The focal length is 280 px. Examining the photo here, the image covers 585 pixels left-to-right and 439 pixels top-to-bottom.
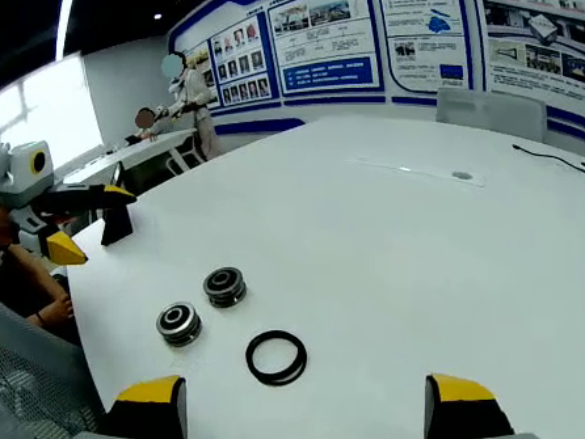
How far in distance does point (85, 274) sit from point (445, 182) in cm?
63.0

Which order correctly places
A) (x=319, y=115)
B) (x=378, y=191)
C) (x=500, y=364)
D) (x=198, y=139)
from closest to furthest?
(x=500, y=364) < (x=378, y=191) < (x=198, y=139) < (x=319, y=115)

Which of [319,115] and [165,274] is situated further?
[319,115]

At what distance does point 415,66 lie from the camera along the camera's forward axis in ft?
5.862

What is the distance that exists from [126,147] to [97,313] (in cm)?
290.1

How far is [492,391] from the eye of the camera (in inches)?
4.90

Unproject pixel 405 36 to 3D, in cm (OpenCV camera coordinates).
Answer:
(84.5, -146.6, 168.5)

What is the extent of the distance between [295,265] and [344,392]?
15.6cm

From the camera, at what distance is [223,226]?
1.348 feet

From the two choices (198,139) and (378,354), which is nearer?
(378,354)

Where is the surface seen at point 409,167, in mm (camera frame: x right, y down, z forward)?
(230, -109, 509)

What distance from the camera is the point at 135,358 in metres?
0.206

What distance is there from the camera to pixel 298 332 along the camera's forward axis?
214 millimetres

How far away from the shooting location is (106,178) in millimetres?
1586

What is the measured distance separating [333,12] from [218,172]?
86.49 inches

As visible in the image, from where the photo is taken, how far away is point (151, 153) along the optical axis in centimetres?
180.9

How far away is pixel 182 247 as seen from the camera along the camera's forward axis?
375mm

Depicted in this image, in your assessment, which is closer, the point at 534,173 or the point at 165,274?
the point at 165,274

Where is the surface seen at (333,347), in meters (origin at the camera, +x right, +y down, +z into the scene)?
(0.031, 0.098, 0.193)

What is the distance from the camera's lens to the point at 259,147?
86.1 cm

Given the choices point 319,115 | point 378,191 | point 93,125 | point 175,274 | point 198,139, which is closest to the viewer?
point 175,274

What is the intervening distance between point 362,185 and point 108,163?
79.79 inches

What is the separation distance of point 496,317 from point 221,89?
386.8cm
